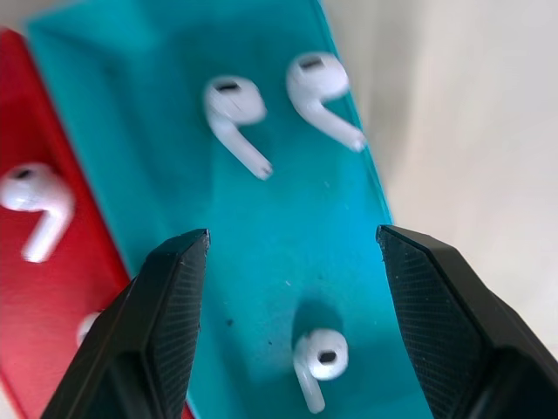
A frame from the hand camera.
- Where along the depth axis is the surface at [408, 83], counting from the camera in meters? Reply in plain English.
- I'd estimate 0.141 meters.
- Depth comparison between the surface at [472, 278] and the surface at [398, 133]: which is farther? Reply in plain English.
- The farther one is the surface at [398, 133].
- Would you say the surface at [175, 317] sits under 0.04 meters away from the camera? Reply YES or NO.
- NO
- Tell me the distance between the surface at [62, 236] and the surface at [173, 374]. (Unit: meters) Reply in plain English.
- About 0.094 meters, straight-line.
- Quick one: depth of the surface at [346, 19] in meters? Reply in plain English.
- It's about 0.135 meters away.
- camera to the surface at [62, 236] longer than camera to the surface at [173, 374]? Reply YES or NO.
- YES
